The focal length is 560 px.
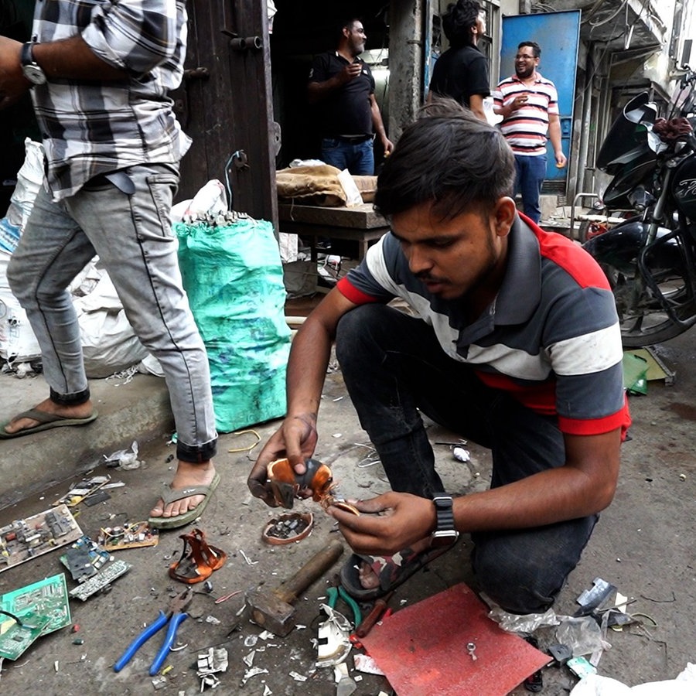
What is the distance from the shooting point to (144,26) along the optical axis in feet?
5.33

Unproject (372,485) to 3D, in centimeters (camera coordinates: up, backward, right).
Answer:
(-58, -236, 10)

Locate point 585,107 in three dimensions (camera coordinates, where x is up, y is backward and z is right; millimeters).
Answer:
(5622, -13109, 5549)

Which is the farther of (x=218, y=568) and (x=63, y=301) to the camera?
(x=63, y=301)

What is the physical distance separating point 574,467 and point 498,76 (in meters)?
8.15

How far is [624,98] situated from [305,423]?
1870cm

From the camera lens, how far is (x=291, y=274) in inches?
192

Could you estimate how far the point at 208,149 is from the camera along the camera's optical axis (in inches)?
131

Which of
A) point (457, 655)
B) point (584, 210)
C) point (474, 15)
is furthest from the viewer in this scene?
point (584, 210)

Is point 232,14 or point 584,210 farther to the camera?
point 584,210

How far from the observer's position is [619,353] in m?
1.30

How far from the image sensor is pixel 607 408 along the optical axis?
1.25 metres

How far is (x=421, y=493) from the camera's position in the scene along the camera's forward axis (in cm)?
184

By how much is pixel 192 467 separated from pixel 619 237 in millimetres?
2955

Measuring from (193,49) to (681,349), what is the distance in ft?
12.4

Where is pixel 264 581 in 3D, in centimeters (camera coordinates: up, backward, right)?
(-76, -182, -27)

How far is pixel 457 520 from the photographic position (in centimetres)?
131

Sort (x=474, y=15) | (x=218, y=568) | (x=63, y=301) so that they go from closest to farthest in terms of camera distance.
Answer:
(x=218, y=568)
(x=63, y=301)
(x=474, y=15)

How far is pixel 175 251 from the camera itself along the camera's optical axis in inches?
79.3

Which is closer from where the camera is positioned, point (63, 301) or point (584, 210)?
point (63, 301)

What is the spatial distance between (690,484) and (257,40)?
298 centimetres

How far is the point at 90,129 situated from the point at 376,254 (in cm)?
99

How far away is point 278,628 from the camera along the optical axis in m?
1.59
